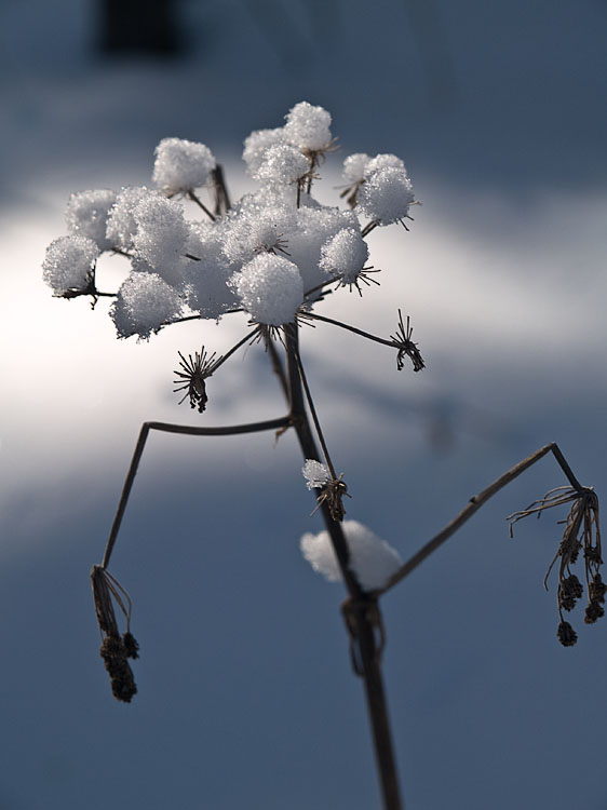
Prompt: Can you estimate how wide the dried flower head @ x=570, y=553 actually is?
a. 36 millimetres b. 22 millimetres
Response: b

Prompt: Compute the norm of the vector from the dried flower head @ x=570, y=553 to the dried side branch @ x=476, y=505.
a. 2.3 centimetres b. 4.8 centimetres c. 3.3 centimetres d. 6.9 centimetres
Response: c

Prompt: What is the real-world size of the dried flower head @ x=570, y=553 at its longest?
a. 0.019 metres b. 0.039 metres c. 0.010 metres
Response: b

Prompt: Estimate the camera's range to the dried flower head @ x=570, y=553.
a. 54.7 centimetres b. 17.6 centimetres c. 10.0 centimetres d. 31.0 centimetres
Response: d

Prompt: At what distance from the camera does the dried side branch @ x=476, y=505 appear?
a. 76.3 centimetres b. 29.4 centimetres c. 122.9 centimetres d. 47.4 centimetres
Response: b

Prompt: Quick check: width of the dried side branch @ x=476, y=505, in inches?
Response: 0.1 inches.

